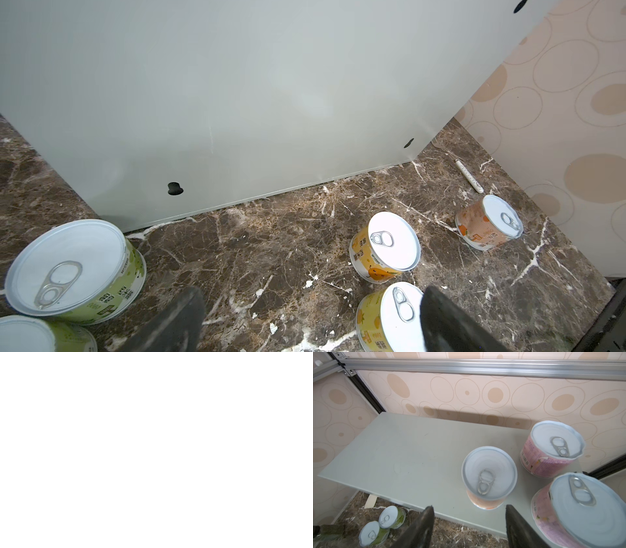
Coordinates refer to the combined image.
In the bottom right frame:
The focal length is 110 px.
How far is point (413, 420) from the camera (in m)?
0.317
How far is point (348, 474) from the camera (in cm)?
23.5
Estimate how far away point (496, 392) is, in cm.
40.4
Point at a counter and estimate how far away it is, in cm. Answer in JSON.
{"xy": [397, 454], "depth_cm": 25.5}
